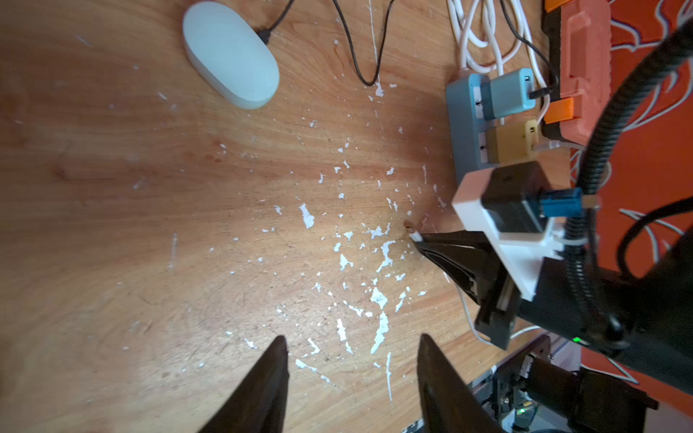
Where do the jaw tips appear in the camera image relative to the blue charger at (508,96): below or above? The jaw tips appear below the blue charger at (508,96) in the camera image.
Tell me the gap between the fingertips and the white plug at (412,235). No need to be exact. That's about 19 cm.
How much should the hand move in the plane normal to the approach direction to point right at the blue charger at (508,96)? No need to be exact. The alignment correction needed for the blue charger at (508,96) in the gripper's frame is 17 cm right and 7 cm up.
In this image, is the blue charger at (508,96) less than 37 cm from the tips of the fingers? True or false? True
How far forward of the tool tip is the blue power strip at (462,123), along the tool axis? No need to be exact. Around 24 cm to go.
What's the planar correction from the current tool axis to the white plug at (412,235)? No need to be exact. The sideways and vertical offset from the gripper's axis to the white plug at (412,235) is 7 cm right and 6 cm down.
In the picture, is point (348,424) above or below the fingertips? In the picture, point (348,424) is below the fingertips.
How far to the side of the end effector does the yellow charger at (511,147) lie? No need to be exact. Approximately 18 cm right.
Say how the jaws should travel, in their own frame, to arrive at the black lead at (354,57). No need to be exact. You'd move 0 cm right, 10 cm up and 19 cm forward.
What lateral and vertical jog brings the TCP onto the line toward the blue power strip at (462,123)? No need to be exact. About 13 cm right and 4 cm up.
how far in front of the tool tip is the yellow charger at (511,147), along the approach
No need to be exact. Estimated 21 cm.
